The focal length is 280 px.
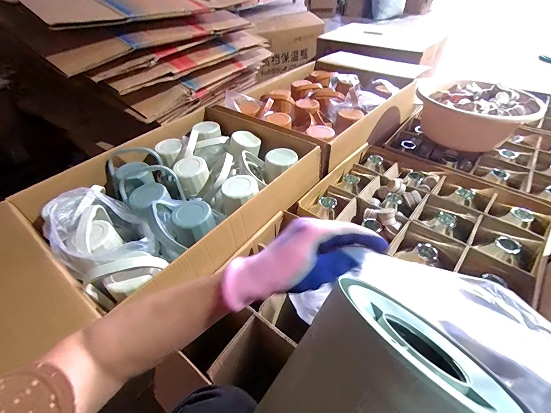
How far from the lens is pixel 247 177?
794 millimetres

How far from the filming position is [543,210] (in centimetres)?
78.5

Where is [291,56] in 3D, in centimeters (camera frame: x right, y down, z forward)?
(13.7, -130.9, 240.6)

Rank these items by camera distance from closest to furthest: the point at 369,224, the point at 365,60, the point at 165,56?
the point at 369,224 < the point at 165,56 < the point at 365,60

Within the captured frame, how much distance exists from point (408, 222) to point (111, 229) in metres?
0.779

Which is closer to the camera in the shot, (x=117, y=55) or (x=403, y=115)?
(x=117, y=55)

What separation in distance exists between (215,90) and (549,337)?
4.544ft

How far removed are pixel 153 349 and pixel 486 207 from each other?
947mm

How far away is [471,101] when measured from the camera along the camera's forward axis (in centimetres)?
92.2

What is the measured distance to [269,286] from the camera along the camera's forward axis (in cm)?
27.1

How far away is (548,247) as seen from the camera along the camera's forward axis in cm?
67.8

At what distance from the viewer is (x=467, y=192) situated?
0.831m

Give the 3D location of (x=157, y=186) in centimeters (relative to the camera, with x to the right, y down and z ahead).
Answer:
(-34.3, -5.8, 80.2)

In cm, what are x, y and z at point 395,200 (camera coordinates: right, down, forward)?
(36.6, -1.7, 83.5)

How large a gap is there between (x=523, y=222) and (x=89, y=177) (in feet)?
4.446

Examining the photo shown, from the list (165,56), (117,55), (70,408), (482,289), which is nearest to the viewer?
(70,408)

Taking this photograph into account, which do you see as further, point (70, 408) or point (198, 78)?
point (198, 78)

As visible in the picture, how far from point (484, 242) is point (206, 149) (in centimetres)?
91.0

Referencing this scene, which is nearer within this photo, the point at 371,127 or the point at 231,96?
the point at 371,127

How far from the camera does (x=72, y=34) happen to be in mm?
876

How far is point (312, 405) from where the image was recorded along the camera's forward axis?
0.648ft

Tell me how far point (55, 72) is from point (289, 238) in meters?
1.027

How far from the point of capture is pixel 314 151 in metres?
0.846
